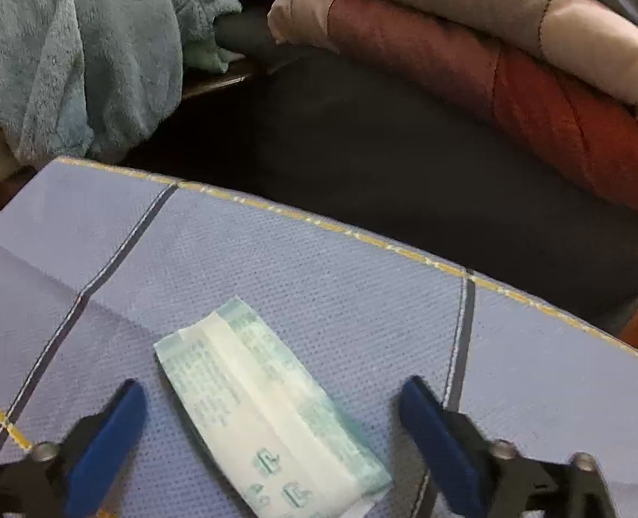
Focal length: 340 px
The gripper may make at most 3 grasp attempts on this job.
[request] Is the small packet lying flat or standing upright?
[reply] It is lying flat on the surface.
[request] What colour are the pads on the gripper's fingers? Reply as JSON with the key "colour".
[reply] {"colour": "blue"}
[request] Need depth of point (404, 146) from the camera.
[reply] 0.345 m
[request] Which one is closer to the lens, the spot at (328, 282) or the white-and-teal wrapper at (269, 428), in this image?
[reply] The white-and-teal wrapper
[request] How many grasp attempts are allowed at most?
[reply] 3 attempts
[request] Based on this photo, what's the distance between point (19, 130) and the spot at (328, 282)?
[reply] 0.361 m
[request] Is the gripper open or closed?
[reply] Open
